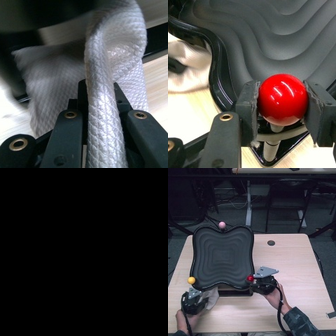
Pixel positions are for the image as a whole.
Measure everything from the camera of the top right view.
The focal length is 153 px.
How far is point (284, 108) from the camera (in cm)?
8.6
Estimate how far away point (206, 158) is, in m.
0.048
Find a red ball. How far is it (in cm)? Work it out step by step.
Location: (282, 98)
Endpoints: (282, 73), (282, 125)
Apparent span = 125 − 73 = 52 px
Actual span ≈ 3.2 cm
Depth = focal length × actual span / apparent span = 153 × 3.2 / 52 = 9.4 cm
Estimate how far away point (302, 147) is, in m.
0.211
